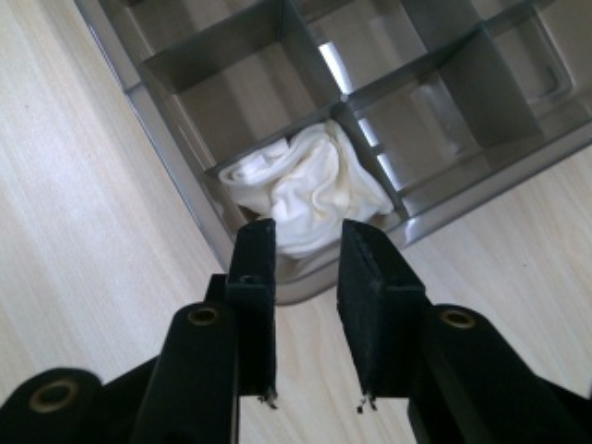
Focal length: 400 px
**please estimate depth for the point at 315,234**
Approximately 0.197 m.

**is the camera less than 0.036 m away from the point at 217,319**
No.

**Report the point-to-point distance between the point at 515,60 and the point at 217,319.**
Approximately 0.262 m.

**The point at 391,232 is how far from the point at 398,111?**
Approximately 0.111 m.

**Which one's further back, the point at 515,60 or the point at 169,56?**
The point at 515,60.

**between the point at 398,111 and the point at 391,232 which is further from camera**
The point at 398,111.

